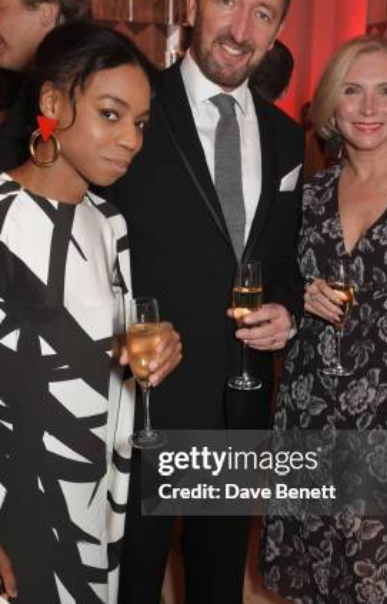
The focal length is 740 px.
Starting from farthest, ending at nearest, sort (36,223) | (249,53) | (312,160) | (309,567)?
(312,160) → (309,567) → (249,53) → (36,223)

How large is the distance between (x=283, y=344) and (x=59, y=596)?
794mm

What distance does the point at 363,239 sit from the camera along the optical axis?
2049mm

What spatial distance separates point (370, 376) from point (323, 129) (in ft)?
2.50

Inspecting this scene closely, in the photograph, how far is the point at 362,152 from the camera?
2151 mm

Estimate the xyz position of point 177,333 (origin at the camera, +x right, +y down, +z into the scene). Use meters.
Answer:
(-0.04, 0.08, 1.78)

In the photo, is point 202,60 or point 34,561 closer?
point 34,561

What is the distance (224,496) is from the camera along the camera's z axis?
6.61 feet

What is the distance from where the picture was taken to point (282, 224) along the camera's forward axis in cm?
194

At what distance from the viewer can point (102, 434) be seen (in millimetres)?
1590

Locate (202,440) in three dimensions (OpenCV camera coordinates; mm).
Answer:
(22, 359, 1908)

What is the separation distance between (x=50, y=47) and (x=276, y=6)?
27.0 inches

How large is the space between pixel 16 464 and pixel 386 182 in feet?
4.20

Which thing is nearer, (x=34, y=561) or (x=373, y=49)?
(x=34, y=561)

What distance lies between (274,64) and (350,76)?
3.39 feet

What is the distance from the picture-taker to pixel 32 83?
1.50 meters

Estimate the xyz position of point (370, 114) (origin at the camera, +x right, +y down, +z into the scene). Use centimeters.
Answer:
(49, -52, 207)

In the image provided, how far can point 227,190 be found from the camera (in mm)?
1838

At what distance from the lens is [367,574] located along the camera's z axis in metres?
2.05

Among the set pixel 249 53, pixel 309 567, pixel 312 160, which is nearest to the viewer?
pixel 249 53

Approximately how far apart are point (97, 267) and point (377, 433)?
971 mm

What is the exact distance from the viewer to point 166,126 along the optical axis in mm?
1783

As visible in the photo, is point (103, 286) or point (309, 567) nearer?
point (103, 286)
